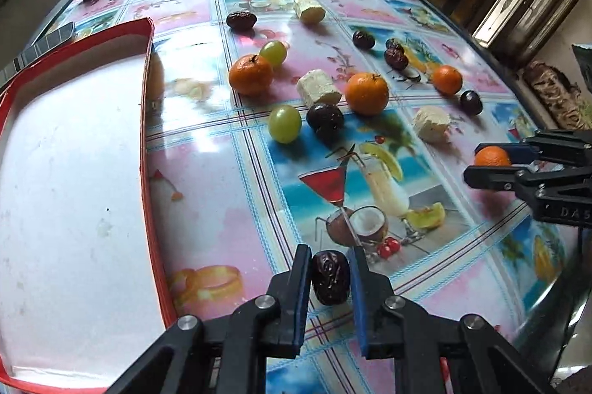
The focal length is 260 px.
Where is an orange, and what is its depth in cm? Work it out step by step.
Position in the image: (366, 92)
Endpoints: (345, 89), (388, 99)
Span in the image = √((388 − 345)² + (99 − 89)²) = 44 px
Physical span ≈ 3.4 cm
Distance = focal length × physical span / span in the image = 260 × 3.4 / 44 = 20.1 cm
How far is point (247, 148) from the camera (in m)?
0.16
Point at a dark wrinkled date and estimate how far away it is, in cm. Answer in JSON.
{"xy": [331, 276], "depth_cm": 10.6}
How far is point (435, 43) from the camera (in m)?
0.34
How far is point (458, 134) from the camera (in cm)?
23.7
